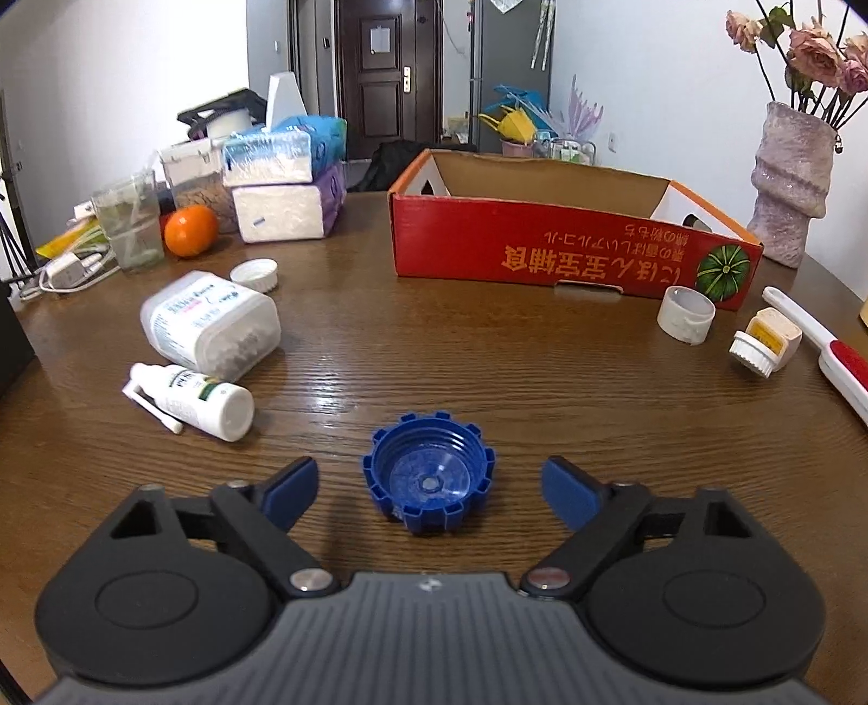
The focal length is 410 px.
The arm nudges the blue ridged cap near x=429, y=468 directly toward the small white spray bottle near x=218, y=407. In which image direction does the blue ridged cap near x=429, y=468 move, left or right?

left

Someone directly in front of the camera, looking back at it, wants to face the small white spray bottle near x=218, y=407. Should they turn left or right?

right

